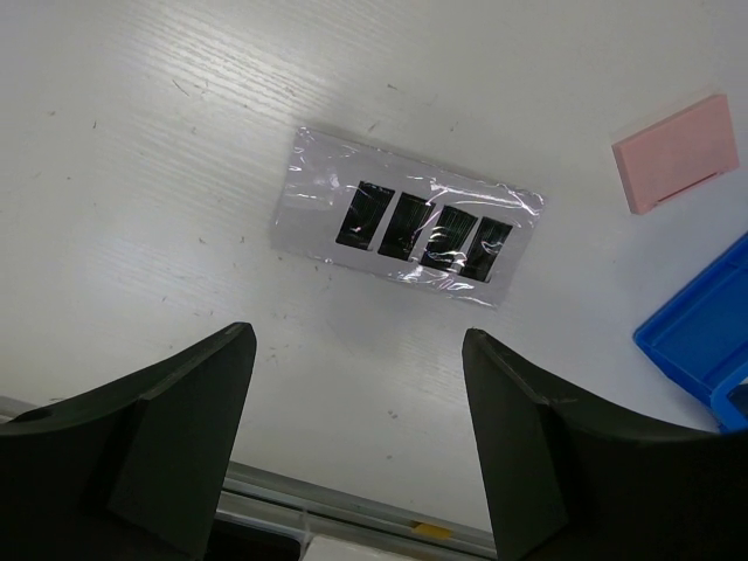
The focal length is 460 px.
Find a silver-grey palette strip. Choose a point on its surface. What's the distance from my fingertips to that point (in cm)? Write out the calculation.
Where the fingertips would meet: at (355, 336), depth ≈ 14.9 cm
Silver-grey palette strip: at (408, 230), depth ≈ 30.8 cm
Forward = object depth − fingertip depth = 30.8 − 14.9 = 15.9 cm
Right of the fingertips ≈ 2.9 cm
Down from the fingertips ≈ -5.3 cm
Straight-line distance = √(forward² + right² + down²) = √(15.9² + 2.9² + (-5.3)²) = 17.0 cm
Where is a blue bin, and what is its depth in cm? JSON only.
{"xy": [701, 339], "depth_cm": 30.6}
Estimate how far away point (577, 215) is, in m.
0.317
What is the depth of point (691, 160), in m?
0.309
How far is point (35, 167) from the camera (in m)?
0.275
